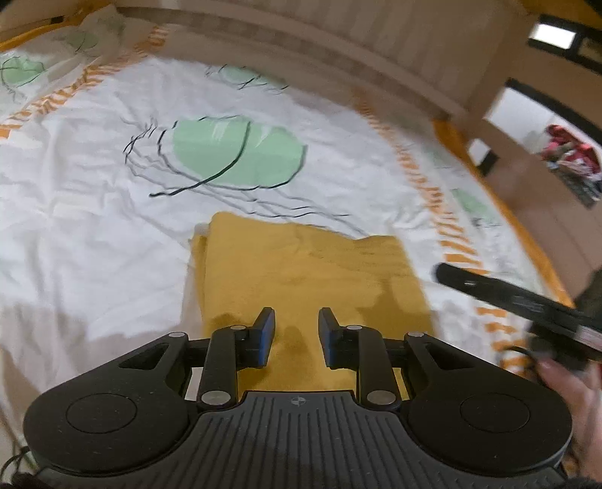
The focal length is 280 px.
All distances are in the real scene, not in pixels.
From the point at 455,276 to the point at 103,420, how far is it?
0.21 metres

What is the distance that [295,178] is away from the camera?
408mm

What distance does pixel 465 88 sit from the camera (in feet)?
3.38

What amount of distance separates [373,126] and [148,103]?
620 mm

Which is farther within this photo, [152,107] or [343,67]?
[343,67]

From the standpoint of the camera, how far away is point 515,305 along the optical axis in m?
0.14

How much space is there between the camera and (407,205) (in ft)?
1.59

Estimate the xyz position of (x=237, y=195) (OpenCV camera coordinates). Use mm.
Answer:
(-73, -70, 336)

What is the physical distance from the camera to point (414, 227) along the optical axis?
43.9 cm

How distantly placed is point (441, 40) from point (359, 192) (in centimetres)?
113.6

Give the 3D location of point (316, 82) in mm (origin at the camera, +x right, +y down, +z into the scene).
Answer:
(72, -624, 896)

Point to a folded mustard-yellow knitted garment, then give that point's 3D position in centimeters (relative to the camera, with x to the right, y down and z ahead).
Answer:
(301,271), at (0.4, 1.6, 23.5)

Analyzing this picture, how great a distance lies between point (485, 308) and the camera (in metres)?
0.34

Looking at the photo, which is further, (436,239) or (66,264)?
(436,239)

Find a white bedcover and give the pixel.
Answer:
(94,226)

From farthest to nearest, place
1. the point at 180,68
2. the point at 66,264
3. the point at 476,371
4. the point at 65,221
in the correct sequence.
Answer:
the point at 180,68 > the point at 65,221 > the point at 66,264 > the point at 476,371

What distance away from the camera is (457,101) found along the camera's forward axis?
1084mm

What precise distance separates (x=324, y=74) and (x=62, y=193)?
105.0 cm

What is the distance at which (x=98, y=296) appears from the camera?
17.7 centimetres
